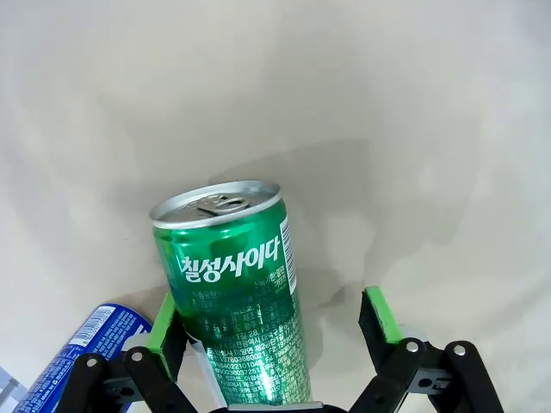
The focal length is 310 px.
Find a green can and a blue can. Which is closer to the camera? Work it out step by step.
Green can: at (237, 292), depth: about 10.2 cm
Blue can: at (105, 334), depth: about 14.2 cm
Compare the depths: 10.2 < 14.2
Closer to the camera: green can
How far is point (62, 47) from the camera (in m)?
0.12
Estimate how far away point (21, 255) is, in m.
0.17
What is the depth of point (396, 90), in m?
0.12
